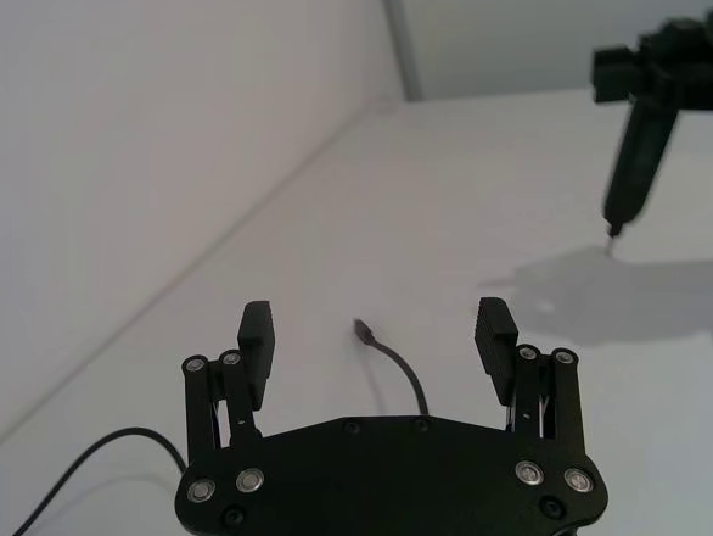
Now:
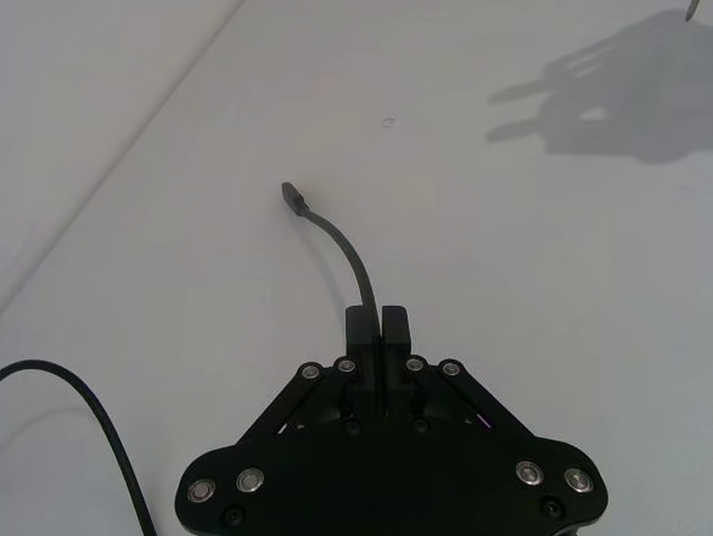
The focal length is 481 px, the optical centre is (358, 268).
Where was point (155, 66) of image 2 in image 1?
[214, 217]
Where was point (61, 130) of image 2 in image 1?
[133, 257]
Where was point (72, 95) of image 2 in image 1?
[149, 232]
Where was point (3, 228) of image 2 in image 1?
[68, 329]
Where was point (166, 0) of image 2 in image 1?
[233, 171]
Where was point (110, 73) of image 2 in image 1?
[180, 219]
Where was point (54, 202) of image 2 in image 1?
[112, 313]
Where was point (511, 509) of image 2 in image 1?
on the gripper
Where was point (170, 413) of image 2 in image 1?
hidden
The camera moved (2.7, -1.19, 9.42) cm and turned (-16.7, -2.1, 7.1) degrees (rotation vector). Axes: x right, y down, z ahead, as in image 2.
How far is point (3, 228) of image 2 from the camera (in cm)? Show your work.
Match in image 1: (68, 329)
Lens distortion: small
Without the rotation = (68, 329) rotated by (16.7, 2.1, -7.1) degrees = (94, 222)
Shift in x = 94 - 3 = 91 px
Pixels from centre = 94 - 358 = -264 px
Depth = (focal length · move right - pixels from centre · move ahead) / shift = (481 · 2.7 - (-264) · 9.42) / 91 = (1298.7 - (-2486.88)) / 91 = 3785.58 / 91 = 41.6 cm
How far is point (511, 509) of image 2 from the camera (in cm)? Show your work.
Match in image 1: it moves with the camera, so can't triangulate
Depth ≈ 9.3 cm
